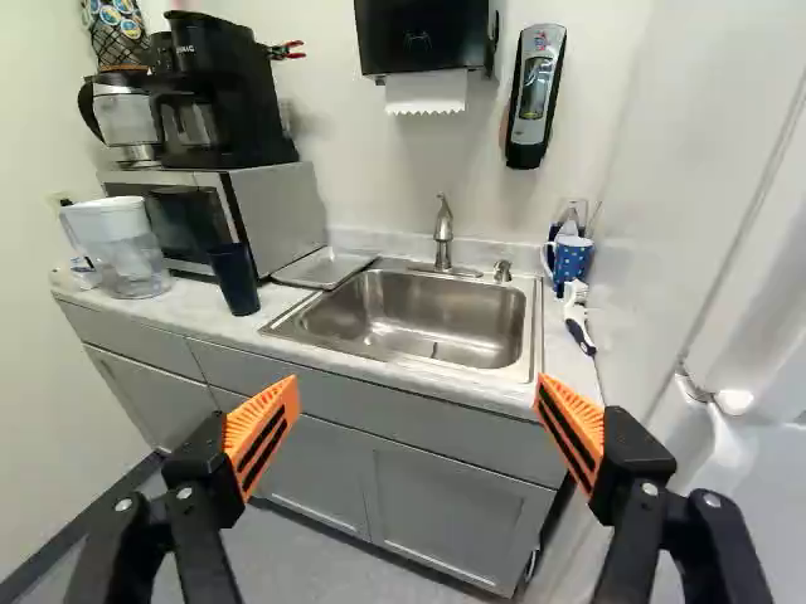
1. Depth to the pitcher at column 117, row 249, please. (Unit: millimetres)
It's roughly 759 mm from the lens.
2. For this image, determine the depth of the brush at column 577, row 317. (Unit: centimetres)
The brush at column 577, row 317 sits about 70 cm away.
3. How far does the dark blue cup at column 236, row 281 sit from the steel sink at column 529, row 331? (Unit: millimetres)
It comes to 692 mm.
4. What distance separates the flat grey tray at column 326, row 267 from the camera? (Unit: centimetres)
Close to 102 cm.
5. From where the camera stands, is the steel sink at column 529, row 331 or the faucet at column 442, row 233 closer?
The steel sink is nearer the lens.
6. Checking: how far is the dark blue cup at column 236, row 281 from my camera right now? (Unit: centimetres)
It's roughly 71 cm from the lens.
